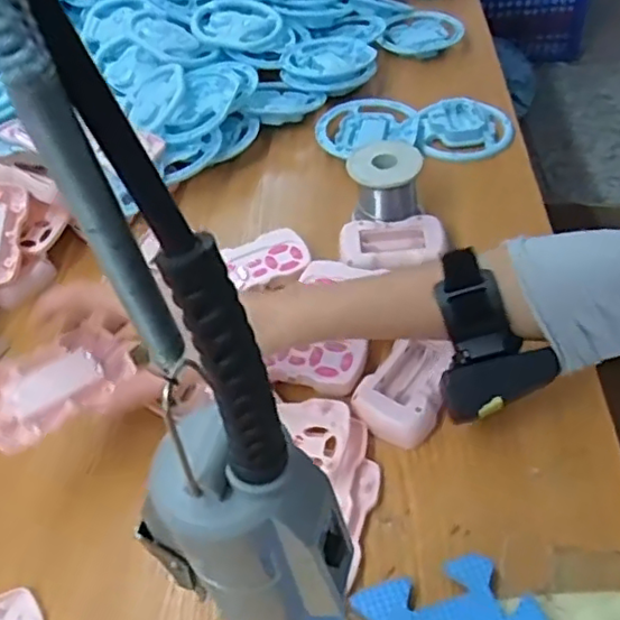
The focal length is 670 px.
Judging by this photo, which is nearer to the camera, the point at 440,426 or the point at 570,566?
the point at 570,566

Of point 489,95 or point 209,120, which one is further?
point 489,95

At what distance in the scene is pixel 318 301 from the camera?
0.402 metres

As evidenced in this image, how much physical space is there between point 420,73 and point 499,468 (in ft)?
1.761

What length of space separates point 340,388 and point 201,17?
1.724 ft

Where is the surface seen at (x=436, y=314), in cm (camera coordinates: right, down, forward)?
(7.6, 0.1, 39.4)

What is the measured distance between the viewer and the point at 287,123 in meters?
0.698

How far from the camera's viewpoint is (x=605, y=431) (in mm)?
422

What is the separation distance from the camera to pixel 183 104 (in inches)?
26.03

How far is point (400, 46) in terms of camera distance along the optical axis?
2.524ft

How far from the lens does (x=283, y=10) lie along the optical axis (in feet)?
2.605

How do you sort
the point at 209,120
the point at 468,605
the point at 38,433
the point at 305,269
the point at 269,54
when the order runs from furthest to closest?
the point at 269,54, the point at 209,120, the point at 305,269, the point at 38,433, the point at 468,605

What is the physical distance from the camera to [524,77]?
6.676 ft

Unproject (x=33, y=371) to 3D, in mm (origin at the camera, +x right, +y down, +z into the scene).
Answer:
(-167, 35, 420)

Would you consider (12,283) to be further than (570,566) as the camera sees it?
Yes

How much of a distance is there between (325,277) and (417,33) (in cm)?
43.3

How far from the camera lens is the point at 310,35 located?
0.776 metres

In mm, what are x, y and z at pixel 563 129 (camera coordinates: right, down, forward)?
(766, -549, 1938)

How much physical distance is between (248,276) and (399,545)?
234 mm

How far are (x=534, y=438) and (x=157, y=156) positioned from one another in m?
0.407

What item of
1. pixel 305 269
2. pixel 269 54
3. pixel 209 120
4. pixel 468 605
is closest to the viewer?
pixel 468 605

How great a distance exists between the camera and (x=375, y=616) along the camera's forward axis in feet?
1.193

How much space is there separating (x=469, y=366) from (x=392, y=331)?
4.9 centimetres
